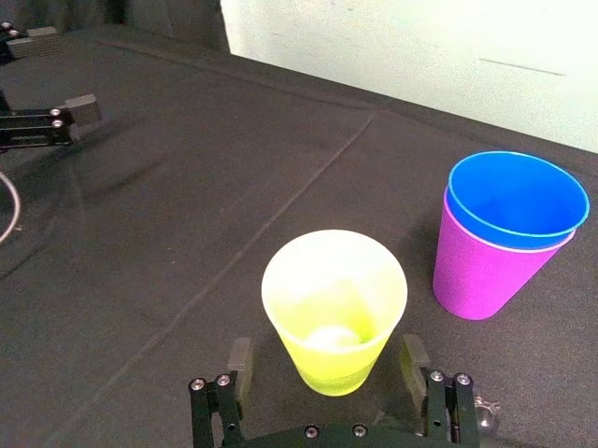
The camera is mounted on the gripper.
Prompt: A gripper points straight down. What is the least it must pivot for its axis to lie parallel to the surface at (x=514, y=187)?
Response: around 5 deg

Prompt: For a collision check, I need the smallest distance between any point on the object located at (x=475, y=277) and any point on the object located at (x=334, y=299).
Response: around 41 millimeters

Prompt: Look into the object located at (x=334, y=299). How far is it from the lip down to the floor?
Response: around 78 millimeters

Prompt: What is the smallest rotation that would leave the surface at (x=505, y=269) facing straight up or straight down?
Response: around 83 deg

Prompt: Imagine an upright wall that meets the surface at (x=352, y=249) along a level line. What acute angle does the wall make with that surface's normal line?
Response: around 78 deg

